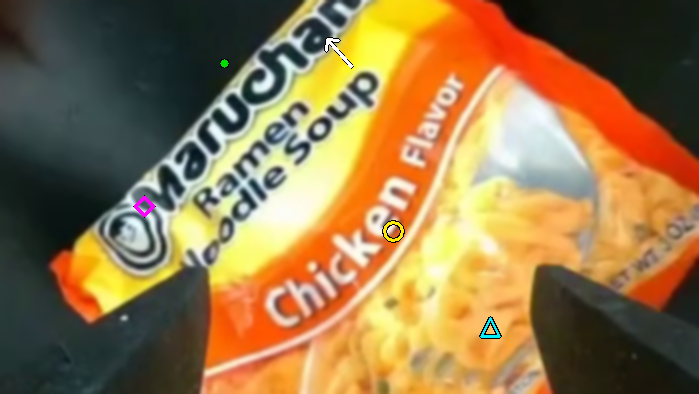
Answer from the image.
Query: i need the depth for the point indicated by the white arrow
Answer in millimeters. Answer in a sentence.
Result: I'd say 155 mm.
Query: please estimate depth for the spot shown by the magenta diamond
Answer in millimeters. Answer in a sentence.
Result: It's roughly 164 mm from the lens.
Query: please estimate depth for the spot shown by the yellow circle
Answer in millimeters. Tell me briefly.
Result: 142 mm, roughly.
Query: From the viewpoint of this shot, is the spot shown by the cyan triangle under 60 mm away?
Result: Nope
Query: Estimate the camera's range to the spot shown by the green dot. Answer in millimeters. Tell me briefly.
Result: About 208 mm.
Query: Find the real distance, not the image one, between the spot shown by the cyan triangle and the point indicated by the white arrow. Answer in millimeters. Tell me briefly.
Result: 77 mm or so.
